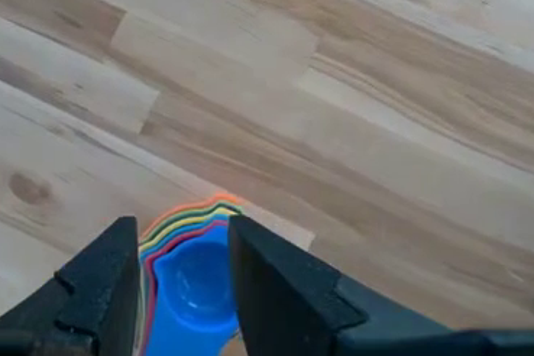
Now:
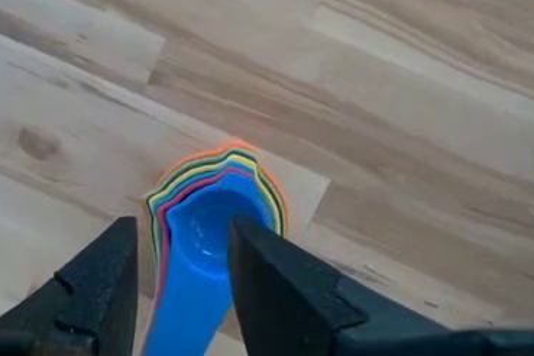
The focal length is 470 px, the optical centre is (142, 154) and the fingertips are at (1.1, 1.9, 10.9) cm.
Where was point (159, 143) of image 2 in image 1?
[149, 193]
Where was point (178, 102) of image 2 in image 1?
[169, 152]
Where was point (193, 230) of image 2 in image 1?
[179, 282]
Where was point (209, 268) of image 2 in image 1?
[194, 321]
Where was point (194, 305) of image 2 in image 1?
out of view
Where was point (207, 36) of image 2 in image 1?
[200, 92]
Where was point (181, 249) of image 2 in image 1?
[167, 300]
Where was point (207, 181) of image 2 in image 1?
[195, 233]
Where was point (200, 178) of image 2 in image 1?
[187, 230]
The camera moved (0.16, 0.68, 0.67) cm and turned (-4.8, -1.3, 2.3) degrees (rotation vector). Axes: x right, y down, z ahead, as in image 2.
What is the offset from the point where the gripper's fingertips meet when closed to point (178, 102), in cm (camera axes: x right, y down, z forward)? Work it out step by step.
Same point in image 1: (169, 152)
Lens distortion: small
With the camera's turn undone = (169, 152) rotated by (4.8, 1.3, -2.3) degrees = (179, 111)
Parallax in y = 111 − 102 = 9 px, too small to triangulate
Depth ≈ 33.7 cm
Right of the camera = (x − centre x) × depth / focal length = (178 − 142) × 33.7 / 470 = 2.6 cm
Down from the camera = (y − centre y) × depth / focal length = (102 − 154) × 33.7 / 470 = -3.7 cm
From the fingertips = (right, down, depth) − fingertips = (2.6, -3.7, 33.7) − (1.1, 1.9, 10.9) = (1.5, -5.6, 22.8) cm
Would closing now pinch that exact spot? no
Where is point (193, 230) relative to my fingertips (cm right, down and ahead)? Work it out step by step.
Same point in image 1: (179, 282)
Lens distortion: small
With the camera's turn undone = (179, 282) rotated by (4.8, 1.3, -2.3) degrees = (193, 239)
Parallax in y = 239 − 230 = 9 px, too small to triangulate
Depth ≈ 27.0 cm
Right of the camera = (x − centre x) × depth / focal length = (193 − 142) × 27.0 / 470 = 2.9 cm
Down from the camera = (y − centre y) × depth / focal length = (230 − 154) × 27.0 / 470 = 4.4 cm
From the fingertips = (right, down, depth) − fingertips = (2.9, 4.4, 27.0) − (1.1, 1.9, 10.9) = (1.8, 2.5, 16.1) cm
Would closing now pinch that exact spot? no
